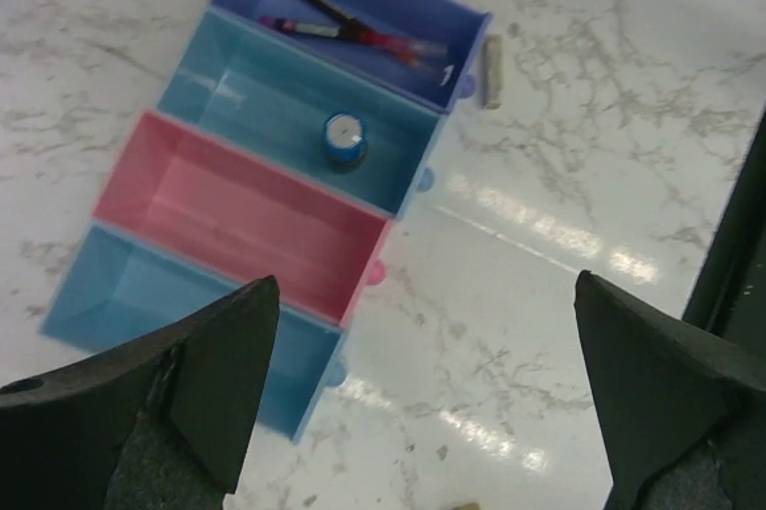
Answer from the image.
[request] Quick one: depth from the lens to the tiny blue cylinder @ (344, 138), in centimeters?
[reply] 33.1 cm, roughly.
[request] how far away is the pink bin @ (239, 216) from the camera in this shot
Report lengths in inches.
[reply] Close to 15.1 in.
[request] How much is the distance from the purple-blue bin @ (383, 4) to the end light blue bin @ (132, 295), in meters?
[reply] Close to 0.278 m.
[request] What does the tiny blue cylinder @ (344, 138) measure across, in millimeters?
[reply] Maybe 25 mm.
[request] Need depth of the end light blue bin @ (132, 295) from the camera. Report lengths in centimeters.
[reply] It's 36.9 cm away.
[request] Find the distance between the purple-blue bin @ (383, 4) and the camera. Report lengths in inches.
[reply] Estimated at 14.9 in.
